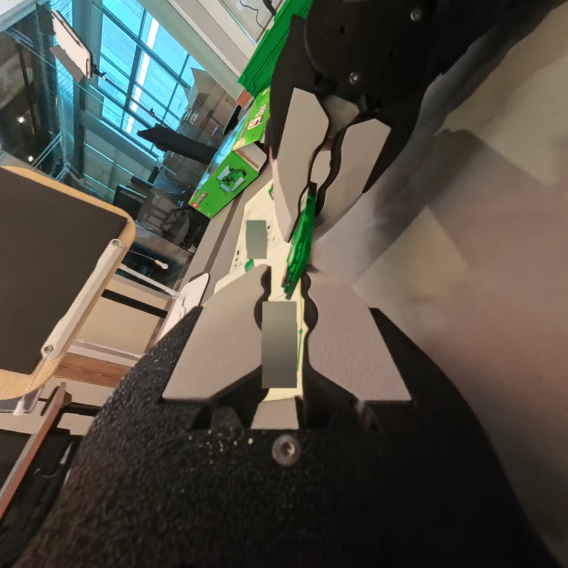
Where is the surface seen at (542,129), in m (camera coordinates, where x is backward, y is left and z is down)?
(-0.139, -0.151, -0.090)

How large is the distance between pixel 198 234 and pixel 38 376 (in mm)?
3116

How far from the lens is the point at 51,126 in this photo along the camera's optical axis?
3942 millimetres

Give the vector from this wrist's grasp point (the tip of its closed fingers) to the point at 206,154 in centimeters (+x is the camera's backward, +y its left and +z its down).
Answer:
(-103.1, 38.3, -62.9)

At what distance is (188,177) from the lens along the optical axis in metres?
3.590

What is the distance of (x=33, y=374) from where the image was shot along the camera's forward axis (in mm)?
342

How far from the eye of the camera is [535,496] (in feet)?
0.281

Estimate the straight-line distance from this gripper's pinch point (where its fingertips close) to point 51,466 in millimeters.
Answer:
1808

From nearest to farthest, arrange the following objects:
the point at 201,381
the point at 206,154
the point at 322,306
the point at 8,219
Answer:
the point at 201,381 < the point at 322,306 < the point at 8,219 < the point at 206,154

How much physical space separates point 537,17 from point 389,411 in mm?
303

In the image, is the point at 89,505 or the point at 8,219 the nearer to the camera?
the point at 89,505

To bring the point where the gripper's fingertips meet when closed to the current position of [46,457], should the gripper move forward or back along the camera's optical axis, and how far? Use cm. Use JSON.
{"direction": "forward", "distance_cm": 103.5}

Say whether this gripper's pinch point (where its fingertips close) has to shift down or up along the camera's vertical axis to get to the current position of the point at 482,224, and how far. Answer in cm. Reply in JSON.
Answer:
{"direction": "up", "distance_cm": 2.6}

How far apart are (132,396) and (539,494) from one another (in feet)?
0.463

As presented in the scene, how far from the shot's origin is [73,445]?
1.762 meters

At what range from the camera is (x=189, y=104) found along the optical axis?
147.15 inches

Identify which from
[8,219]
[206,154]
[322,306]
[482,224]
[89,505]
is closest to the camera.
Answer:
[89,505]

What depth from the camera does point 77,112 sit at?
4144 millimetres

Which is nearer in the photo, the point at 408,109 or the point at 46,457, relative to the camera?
the point at 408,109

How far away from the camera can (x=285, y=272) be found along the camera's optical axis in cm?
13.6

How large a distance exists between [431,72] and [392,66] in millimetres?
85

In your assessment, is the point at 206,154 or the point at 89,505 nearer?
the point at 89,505

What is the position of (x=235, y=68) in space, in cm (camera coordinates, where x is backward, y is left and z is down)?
(-351.8, 71.4, -318.1)

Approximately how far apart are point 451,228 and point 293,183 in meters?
0.107

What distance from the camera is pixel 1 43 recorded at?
108.64 inches

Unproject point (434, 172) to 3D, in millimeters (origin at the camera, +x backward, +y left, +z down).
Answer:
(-184, -116, -86)

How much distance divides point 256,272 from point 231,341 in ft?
0.150
